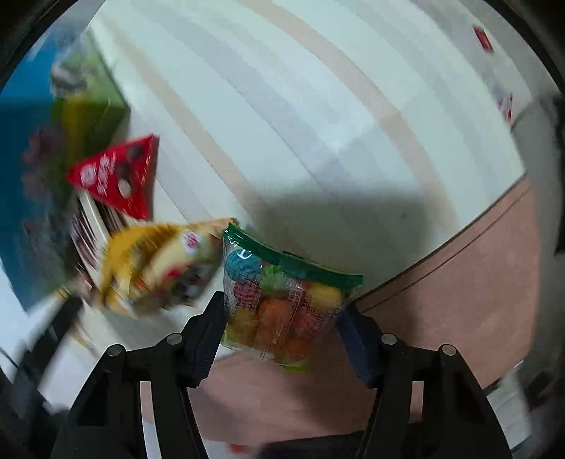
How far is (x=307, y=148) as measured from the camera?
0.103 m

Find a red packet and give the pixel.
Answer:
(119, 176)

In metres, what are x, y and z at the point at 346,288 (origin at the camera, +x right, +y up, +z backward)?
(0.029, -0.022, -0.091)

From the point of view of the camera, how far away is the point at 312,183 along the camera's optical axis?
10.8 centimetres

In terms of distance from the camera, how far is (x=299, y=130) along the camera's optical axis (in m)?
0.101

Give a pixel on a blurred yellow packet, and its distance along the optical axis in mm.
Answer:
[159, 268], 98 mm

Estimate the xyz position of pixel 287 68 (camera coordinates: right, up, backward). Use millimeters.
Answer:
(4, 92, -90)

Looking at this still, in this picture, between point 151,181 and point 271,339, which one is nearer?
point 271,339

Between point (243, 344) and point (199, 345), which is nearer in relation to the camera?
point (199, 345)

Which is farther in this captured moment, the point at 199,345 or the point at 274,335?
the point at 274,335

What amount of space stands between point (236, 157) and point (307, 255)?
0.067 metres

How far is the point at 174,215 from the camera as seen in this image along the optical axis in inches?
5.23

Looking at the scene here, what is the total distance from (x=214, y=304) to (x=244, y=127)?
0.302 ft

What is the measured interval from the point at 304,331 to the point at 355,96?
118 mm

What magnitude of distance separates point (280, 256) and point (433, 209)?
86mm

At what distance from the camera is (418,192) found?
0.095 m

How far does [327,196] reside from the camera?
0.107 m

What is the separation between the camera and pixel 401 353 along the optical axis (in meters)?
0.060

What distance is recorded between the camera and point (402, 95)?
0.081 meters
